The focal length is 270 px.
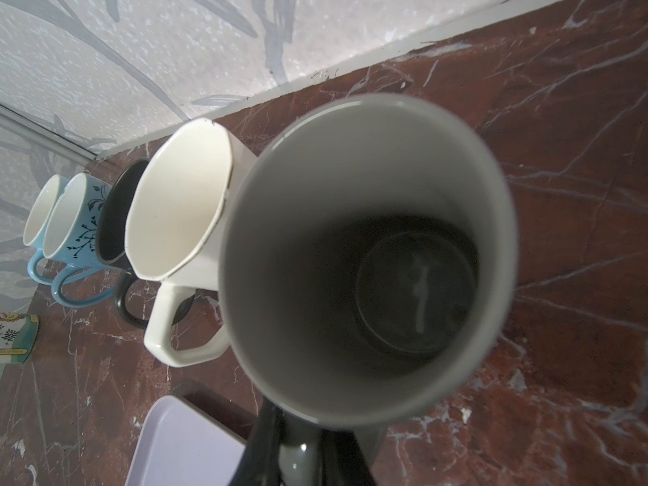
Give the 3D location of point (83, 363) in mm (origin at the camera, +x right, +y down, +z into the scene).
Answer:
(-327, 153, 339)

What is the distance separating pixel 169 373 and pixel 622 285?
0.328 metres

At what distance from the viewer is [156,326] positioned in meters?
0.126

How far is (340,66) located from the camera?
285mm

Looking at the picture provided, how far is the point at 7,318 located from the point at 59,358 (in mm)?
154

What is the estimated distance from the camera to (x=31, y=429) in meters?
0.356

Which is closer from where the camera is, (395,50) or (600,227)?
(600,227)

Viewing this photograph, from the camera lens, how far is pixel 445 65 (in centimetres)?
21.4

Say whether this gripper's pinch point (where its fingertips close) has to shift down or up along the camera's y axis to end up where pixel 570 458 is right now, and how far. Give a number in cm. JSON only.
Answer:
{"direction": "down", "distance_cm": 3.5}

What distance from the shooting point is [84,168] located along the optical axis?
2.036 ft

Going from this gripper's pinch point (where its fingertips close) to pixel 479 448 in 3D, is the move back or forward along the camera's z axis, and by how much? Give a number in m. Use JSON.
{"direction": "forward", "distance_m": 0.048}

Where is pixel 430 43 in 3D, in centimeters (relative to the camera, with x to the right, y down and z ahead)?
(8.2, -14.7, 22.5)

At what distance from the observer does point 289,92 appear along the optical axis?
0.296 m

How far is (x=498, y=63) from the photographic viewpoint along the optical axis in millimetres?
196

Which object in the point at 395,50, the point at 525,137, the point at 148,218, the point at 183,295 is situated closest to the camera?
the point at 183,295

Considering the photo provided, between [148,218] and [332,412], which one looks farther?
[148,218]

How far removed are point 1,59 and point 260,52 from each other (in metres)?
0.430

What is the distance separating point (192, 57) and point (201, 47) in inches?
0.93

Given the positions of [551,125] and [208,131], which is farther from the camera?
[551,125]

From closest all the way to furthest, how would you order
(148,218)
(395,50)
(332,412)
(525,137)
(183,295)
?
(332,412) < (183,295) < (148,218) < (525,137) < (395,50)

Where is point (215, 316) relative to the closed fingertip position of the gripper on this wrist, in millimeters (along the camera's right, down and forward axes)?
(-94, 14, 157)

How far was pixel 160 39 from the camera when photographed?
0.308 m

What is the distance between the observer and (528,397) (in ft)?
0.457

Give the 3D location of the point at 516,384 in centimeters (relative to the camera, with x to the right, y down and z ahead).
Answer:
(9.3, 6.5, 14.2)

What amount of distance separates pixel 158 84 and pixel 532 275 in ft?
1.549

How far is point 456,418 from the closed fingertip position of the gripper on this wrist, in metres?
0.101
